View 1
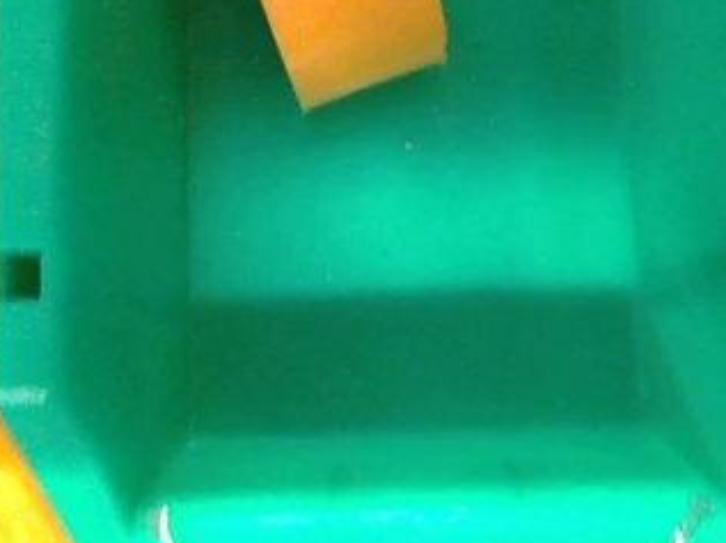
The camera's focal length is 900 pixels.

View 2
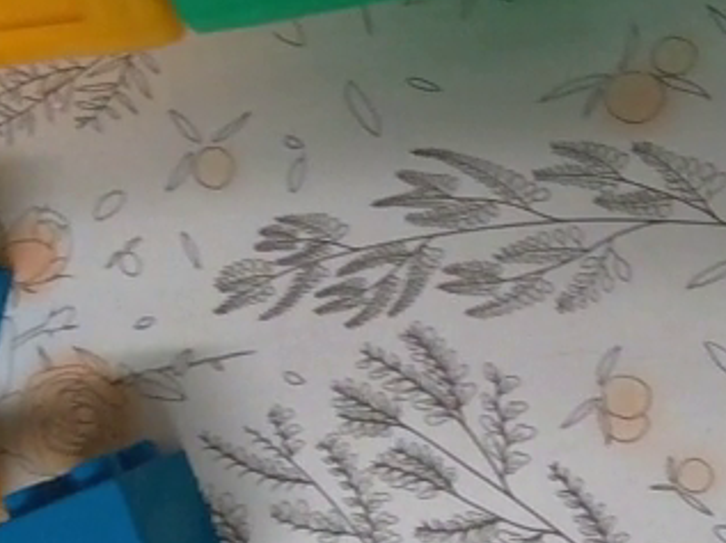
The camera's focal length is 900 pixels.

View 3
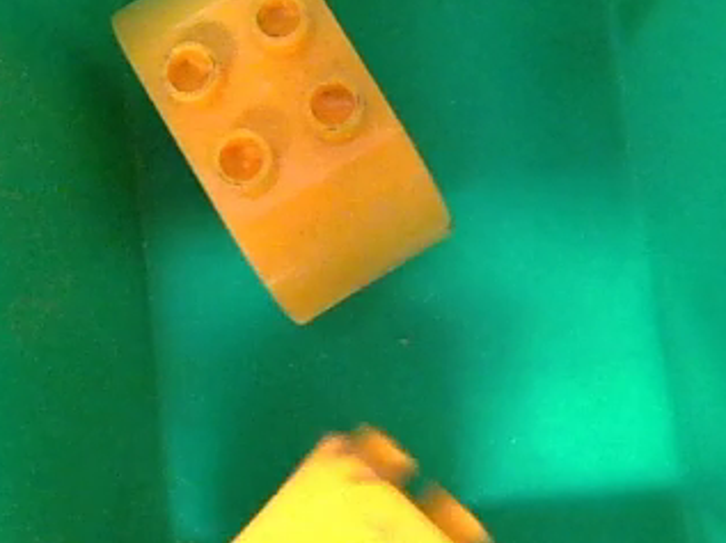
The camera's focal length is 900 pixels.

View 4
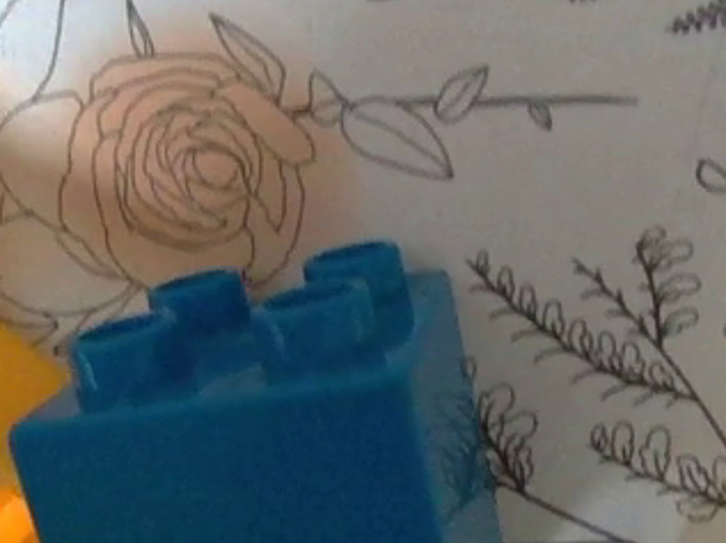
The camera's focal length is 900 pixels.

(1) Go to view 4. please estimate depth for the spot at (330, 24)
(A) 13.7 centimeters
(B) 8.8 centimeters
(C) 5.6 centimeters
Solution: B
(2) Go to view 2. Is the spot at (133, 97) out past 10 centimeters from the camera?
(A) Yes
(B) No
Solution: A
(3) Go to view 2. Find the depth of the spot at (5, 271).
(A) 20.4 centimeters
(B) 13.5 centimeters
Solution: A
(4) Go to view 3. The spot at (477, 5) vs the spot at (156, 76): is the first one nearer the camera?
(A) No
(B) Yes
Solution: A
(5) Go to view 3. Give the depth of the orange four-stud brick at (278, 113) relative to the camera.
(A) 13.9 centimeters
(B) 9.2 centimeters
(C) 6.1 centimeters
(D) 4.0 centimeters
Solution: A
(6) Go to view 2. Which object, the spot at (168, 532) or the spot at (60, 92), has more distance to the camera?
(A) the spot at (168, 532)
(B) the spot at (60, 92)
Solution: B
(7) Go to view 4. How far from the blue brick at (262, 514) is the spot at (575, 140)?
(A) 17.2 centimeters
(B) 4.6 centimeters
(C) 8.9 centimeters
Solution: B
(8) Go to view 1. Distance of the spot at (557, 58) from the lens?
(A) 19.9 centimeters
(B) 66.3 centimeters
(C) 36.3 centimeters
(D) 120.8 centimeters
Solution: A
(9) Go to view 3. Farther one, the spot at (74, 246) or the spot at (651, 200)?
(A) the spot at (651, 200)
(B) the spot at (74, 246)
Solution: A
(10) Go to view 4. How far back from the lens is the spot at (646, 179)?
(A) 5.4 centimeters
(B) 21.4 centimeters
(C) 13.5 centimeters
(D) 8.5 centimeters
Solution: D
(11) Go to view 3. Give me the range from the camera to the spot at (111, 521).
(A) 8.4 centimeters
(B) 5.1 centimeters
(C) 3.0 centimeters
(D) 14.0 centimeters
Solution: D
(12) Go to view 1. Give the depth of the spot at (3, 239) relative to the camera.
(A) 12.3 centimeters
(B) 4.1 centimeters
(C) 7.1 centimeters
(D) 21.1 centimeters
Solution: A
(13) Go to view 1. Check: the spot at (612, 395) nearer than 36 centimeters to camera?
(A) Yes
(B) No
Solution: A
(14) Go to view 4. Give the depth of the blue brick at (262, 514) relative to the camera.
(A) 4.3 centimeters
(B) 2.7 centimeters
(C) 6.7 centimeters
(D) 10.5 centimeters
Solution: C
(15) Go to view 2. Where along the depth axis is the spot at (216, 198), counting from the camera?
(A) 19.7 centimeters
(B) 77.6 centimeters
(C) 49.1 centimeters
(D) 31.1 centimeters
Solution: A
